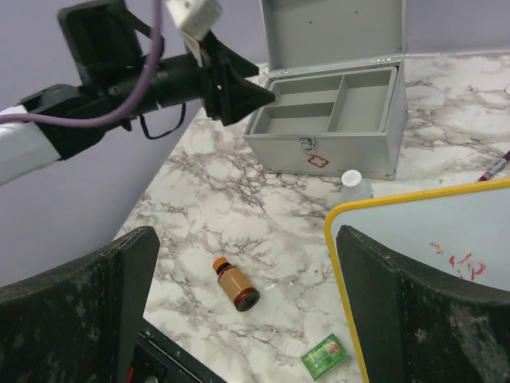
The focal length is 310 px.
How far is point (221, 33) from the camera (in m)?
0.871
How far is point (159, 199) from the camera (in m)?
0.772
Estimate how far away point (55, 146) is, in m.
0.321
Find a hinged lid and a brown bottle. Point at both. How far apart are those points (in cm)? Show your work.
Hinged lid: at (308, 32), depth ≈ 59.4 cm
Brown bottle: at (233, 281), depth ≈ 51.4 cm
Gap across the image ≈ 47.3 cm
Depth gap = 59.4 − 51.4 = 8.0 cm
Distance = √(gap across the image² + depth gap²) = √(47.3² + 8.0²) = 48.0 cm
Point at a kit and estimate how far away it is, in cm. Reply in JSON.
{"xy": [335, 119], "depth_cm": 53.0}
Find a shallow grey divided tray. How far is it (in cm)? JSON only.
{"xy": [347, 103], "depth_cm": 55.3}
